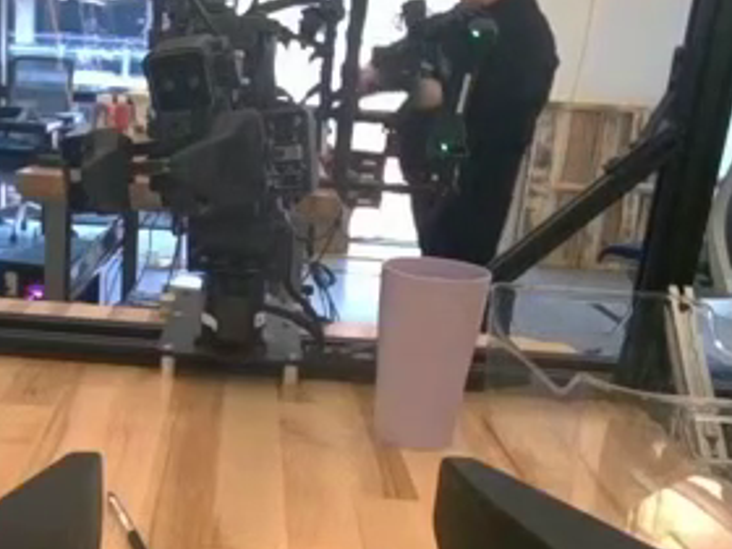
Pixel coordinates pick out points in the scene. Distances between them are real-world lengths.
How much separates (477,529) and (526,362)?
70.9 centimetres

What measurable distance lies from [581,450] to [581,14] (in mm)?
4220

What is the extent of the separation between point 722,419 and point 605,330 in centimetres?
13.4

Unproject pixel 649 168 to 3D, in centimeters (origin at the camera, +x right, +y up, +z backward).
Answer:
(22.6, 8.5, -76.0)

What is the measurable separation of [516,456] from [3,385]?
0.407m

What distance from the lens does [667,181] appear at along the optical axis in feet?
2.507

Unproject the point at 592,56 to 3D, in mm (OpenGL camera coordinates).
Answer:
(1085, 1073, -4592)

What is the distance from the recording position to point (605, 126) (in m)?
4.755

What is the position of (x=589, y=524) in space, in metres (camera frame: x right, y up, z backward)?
(0.022, -0.025, -0.088)

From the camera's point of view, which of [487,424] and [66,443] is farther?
[487,424]

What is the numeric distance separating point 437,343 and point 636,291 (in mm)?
259

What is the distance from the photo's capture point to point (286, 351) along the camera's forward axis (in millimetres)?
753

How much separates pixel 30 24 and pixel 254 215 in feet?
13.770

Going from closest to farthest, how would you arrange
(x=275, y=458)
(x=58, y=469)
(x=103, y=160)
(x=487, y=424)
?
(x=58, y=469)
(x=103, y=160)
(x=275, y=458)
(x=487, y=424)

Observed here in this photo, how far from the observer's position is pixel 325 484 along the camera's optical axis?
0.560 m

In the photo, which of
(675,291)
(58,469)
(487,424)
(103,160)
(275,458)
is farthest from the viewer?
(675,291)

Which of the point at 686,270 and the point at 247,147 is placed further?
the point at 686,270

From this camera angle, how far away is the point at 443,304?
60.7 cm

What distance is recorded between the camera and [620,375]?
79.7 cm

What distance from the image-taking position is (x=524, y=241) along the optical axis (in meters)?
0.767

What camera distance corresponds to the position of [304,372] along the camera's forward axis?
757 mm

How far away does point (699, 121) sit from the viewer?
29.63 inches
